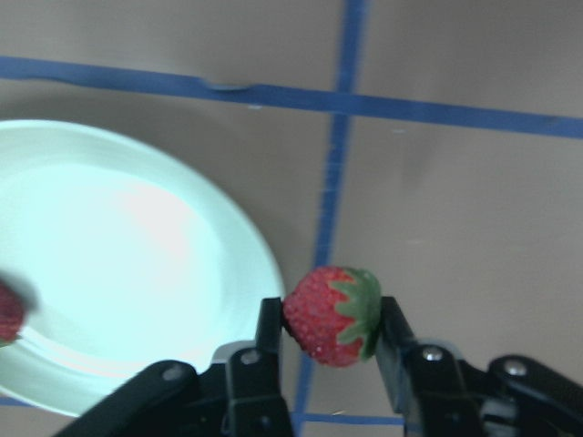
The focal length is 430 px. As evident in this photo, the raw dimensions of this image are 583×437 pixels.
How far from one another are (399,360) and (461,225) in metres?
0.137

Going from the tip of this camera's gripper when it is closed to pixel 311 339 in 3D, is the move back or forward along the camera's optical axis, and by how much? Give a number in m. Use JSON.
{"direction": "back", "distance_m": 0.021}

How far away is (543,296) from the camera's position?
0.260 metres

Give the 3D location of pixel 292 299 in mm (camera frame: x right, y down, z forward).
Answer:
(-2, 28, 144)

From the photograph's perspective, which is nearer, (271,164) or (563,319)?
(271,164)

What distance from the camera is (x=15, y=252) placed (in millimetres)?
225

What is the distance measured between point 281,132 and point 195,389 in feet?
0.425

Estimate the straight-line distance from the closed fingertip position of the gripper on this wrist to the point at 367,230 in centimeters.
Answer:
8.4

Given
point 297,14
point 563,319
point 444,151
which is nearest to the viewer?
point 297,14

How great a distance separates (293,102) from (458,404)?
5.82 inches

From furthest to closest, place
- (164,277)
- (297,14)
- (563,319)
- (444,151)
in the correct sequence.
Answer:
(563,319)
(164,277)
(444,151)
(297,14)

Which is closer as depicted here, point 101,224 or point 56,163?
point 56,163

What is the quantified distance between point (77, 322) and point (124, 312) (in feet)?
0.097

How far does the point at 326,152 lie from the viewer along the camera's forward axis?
0.209 m

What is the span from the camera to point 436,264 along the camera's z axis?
0.246 meters

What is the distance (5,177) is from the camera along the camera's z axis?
198mm

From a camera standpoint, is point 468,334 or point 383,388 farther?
point 383,388

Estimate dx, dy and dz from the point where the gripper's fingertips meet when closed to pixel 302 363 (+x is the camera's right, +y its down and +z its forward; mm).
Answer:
(-9, 60, 127)

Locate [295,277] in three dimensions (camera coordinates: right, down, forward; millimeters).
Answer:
(-2, 35, 248)

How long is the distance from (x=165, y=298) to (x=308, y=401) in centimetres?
13.5

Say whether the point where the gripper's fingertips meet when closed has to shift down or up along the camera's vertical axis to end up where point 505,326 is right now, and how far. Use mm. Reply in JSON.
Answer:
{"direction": "down", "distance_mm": 31}

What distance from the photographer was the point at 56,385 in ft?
0.866

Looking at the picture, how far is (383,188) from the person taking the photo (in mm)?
220

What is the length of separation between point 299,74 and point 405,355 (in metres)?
0.130

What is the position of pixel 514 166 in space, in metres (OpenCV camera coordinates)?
(0.109, -0.026, 0.216)

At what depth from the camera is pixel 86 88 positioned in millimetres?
190

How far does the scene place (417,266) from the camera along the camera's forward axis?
0.808 ft
